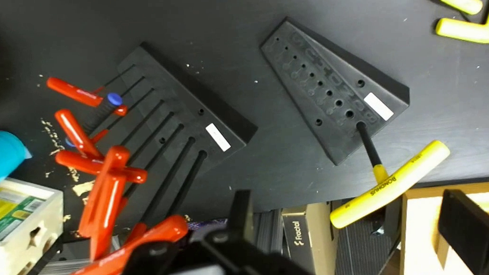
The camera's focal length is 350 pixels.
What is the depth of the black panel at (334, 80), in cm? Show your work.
Physical size ≈ 19.4 cm
Edges: (283, 19), (376, 132)
Size in the image = √((376 - 283)² + (132 - 19)²) = 146 px
Depth = focal length × physical size / size in the image = 350 × 19.4 / 146 = 46.5 cm
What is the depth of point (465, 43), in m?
0.46
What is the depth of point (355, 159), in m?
0.55
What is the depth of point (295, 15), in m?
0.45
